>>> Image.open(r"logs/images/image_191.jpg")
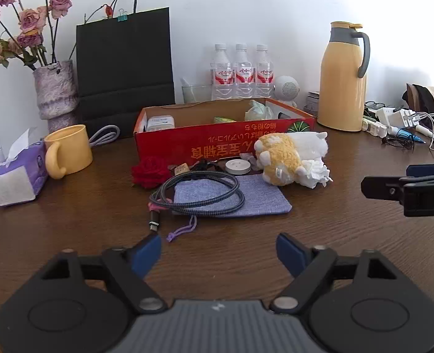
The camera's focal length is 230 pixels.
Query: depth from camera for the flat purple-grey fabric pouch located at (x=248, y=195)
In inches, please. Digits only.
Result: 12
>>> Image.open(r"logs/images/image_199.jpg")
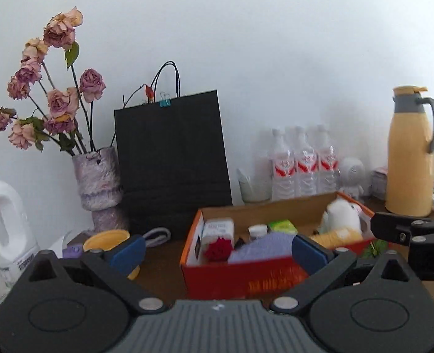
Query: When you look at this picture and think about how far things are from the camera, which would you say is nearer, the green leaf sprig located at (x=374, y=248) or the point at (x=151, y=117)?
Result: green leaf sprig located at (x=374, y=248)
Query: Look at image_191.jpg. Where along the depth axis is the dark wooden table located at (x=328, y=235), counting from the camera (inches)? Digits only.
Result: 9
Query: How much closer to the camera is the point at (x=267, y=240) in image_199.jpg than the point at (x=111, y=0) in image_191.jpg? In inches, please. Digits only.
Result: 4
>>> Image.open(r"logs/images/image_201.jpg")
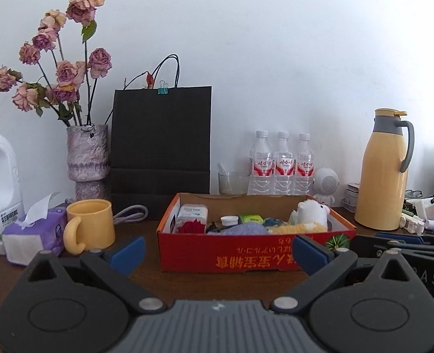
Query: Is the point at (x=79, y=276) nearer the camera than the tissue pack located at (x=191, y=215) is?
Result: Yes
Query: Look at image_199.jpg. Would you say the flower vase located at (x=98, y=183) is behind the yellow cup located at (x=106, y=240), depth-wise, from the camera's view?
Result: Yes
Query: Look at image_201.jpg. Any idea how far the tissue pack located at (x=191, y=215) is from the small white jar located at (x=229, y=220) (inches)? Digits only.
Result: 4
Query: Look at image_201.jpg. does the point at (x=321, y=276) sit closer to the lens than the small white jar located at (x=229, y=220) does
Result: Yes
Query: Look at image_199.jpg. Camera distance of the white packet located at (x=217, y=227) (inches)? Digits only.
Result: 18
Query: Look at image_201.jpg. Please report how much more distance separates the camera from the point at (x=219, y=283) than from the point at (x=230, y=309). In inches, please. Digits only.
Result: 10
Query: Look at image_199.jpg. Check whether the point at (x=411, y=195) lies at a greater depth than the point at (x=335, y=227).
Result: Yes
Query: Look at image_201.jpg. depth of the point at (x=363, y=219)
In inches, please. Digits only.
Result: 20
